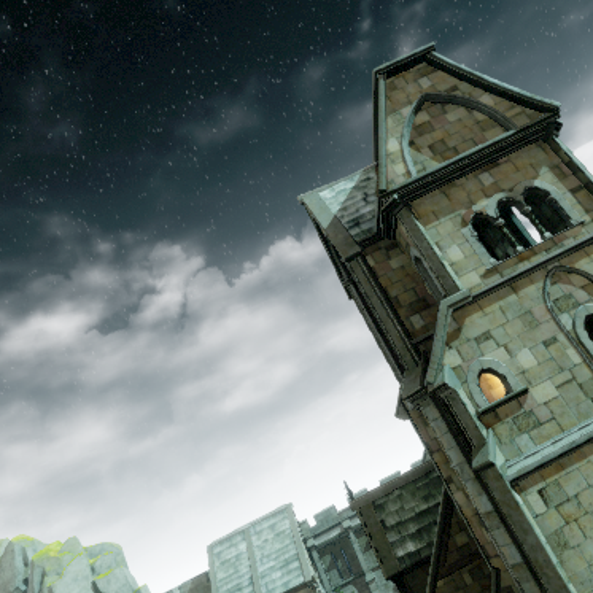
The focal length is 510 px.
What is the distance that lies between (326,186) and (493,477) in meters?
13.1

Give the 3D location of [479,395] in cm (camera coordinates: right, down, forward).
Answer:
(504, 261, 1424)

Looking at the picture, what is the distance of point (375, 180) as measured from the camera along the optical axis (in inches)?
828

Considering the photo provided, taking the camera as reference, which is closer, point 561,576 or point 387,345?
point 561,576

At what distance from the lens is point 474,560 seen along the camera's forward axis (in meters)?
21.8

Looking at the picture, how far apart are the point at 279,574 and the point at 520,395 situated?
3857 centimetres

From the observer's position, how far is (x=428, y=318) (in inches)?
693

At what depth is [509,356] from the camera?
14482mm

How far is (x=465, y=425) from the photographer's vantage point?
46.4 ft

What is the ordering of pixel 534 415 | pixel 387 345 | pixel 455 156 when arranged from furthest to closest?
1. pixel 387 345
2. pixel 455 156
3. pixel 534 415

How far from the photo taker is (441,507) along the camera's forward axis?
22502 mm

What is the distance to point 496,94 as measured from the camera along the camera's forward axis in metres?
16.9

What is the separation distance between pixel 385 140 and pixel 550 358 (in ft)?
27.4

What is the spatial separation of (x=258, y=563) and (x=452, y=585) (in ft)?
96.8

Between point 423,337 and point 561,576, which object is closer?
point 561,576

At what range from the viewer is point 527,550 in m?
12.9

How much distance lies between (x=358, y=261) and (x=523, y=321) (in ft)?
19.8

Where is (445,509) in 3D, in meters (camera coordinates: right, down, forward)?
(6.37, 8.85, 22.47)

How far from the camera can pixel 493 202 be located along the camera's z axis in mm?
16007

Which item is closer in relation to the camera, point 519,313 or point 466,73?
point 519,313

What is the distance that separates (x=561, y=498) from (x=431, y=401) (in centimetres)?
432

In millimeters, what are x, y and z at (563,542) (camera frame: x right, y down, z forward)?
(6413, 5795, 12750)

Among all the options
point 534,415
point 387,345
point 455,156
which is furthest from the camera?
point 387,345
